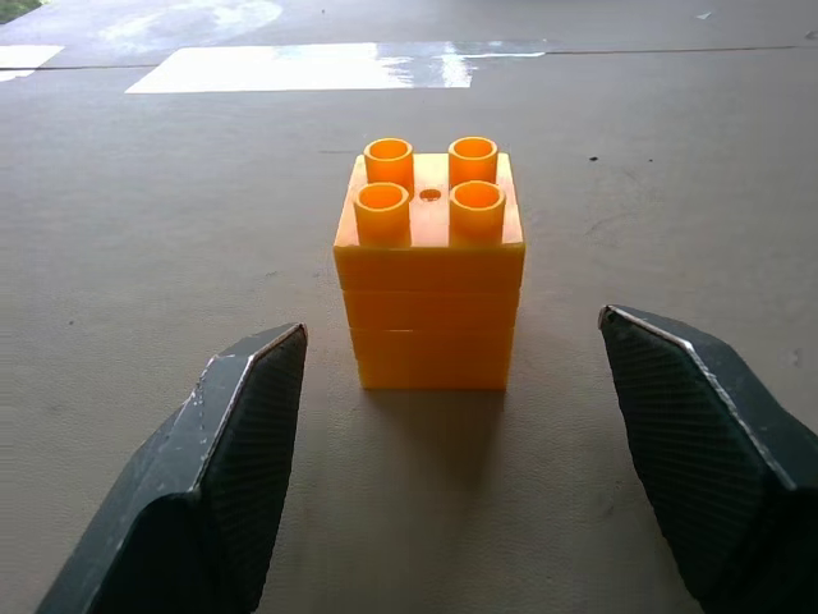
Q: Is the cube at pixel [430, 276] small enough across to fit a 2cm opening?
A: no
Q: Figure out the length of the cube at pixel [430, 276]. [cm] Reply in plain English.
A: Estimated 5cm.
